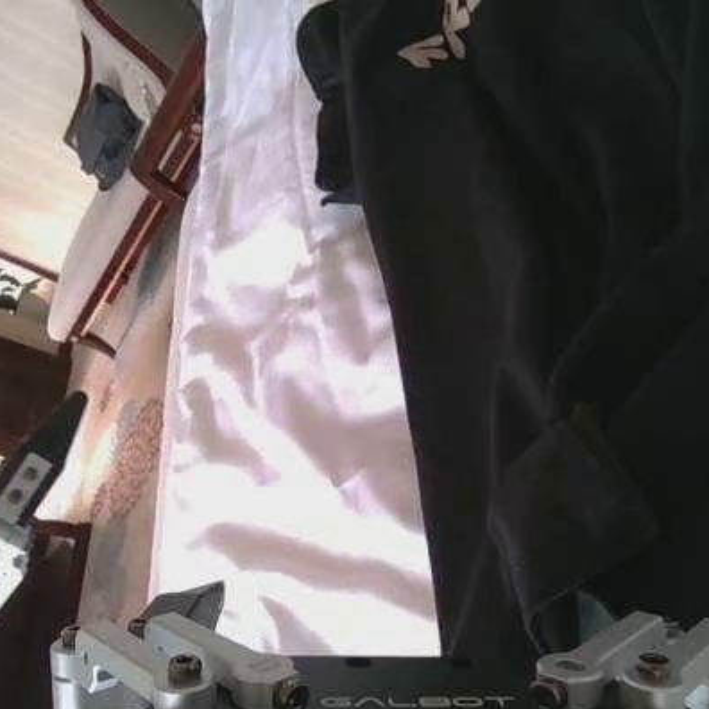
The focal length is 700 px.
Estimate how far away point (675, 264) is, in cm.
25.1
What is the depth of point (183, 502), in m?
0.613
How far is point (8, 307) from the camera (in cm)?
529.9
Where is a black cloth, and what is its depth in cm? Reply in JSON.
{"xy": [559, 165], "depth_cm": 33.6}
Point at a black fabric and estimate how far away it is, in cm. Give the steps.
Pixel: (106, 124)
Endpoints: (89, 172), (122, 97)
Span in pixels = √((122 − 89)² + (172 − 97)²) = 82 px
Actual span ≈ 39.6 cm
Depth = focal length × actual span ÷ span in pixels = 700 × 39.6 ÷ 82 = 338.0 cm
